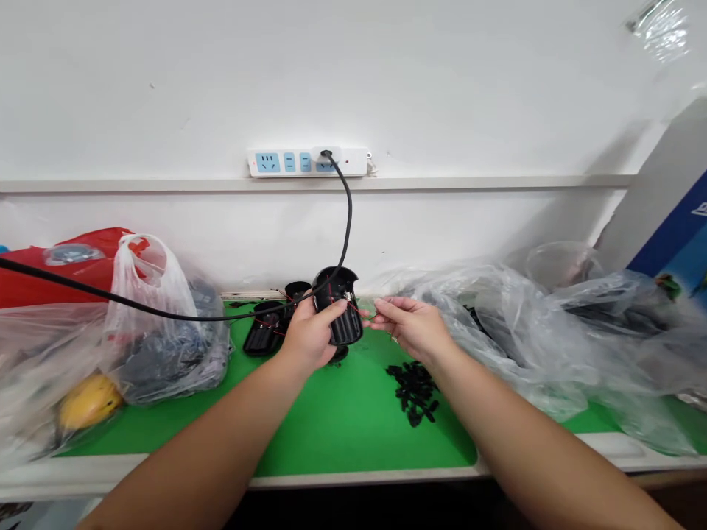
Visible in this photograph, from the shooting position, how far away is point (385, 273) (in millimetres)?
544

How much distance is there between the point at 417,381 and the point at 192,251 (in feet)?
1.726

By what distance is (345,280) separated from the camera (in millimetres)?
318

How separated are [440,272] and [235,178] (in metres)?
0.474

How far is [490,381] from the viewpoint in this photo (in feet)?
0.870

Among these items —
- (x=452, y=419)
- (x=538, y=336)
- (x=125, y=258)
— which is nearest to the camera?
(x=125, y=258)

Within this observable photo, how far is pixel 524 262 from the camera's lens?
0.521m

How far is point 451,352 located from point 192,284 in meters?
0.443

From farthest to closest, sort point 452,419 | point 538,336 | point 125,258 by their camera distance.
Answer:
1. point 538,336
2. point 452,419
3. point 125,258

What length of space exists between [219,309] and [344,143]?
447 millimetres

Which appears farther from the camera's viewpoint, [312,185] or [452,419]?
[312,185]

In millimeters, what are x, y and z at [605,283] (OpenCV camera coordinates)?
(344, 34, 344)

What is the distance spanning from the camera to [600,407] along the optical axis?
1.078ft

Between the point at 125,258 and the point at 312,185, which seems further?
the point at 312,185

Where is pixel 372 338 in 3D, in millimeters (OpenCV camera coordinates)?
(34, 184, 438)

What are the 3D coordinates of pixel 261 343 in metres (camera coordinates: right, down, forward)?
(-0.159, 0.179, 0.386)

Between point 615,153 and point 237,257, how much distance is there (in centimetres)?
73.7

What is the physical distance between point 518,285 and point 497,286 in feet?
0.156

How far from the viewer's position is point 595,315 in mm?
432

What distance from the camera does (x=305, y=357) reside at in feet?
0.868

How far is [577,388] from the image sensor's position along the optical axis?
0.319m

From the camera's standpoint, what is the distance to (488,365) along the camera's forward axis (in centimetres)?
30.4
